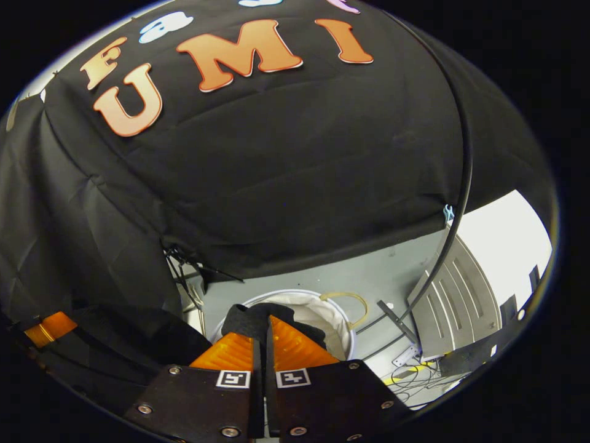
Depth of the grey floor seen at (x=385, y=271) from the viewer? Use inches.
43.2 inches

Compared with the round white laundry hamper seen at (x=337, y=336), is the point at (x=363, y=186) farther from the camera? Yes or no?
Yes

